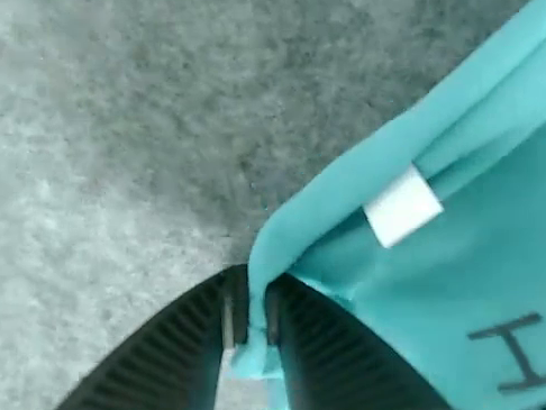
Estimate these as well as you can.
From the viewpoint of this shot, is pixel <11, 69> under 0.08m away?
no
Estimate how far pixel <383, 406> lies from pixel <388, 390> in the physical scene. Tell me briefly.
It's about 0.004m.
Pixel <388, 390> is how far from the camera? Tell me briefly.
Its depth is about 0.087m.
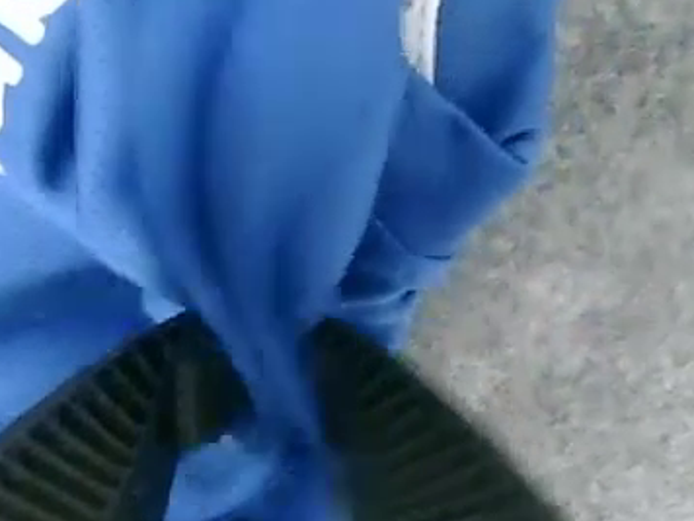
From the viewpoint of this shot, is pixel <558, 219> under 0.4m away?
yes
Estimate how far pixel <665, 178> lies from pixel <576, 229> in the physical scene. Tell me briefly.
It's about 0.017m.
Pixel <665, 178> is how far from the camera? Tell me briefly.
Its depth is about 0.152m.
